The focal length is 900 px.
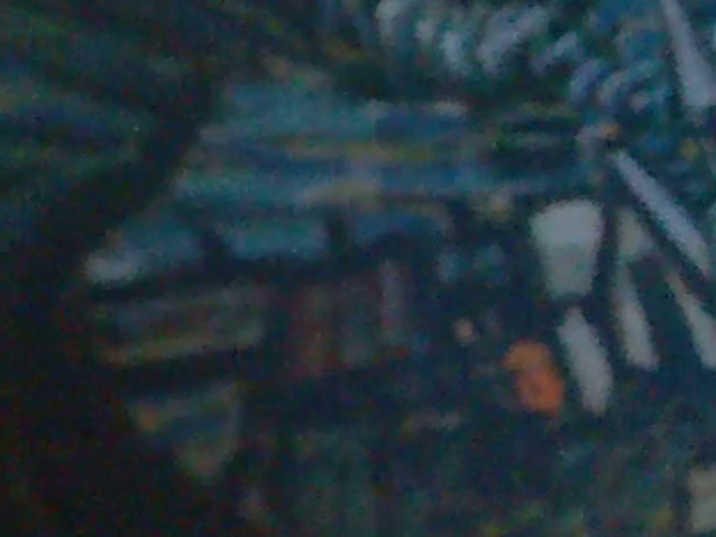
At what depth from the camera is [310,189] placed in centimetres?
5.7

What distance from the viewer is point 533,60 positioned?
0.07 meters

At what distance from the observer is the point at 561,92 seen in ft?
0.21

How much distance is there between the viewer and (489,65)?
6.4 cm
